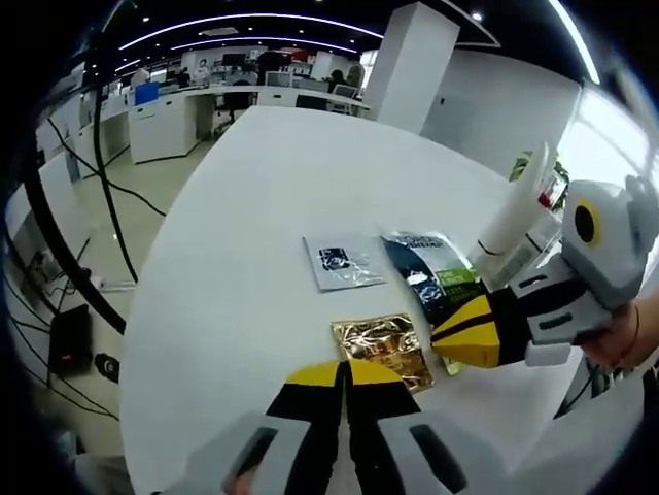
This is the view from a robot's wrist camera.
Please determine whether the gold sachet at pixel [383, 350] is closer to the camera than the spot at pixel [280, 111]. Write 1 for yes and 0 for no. 1
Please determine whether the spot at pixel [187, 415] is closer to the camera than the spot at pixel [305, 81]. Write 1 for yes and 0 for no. 1
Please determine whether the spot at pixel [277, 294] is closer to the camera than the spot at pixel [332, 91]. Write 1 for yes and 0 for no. 1
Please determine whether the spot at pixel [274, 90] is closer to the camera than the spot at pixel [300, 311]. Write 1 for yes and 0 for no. 0
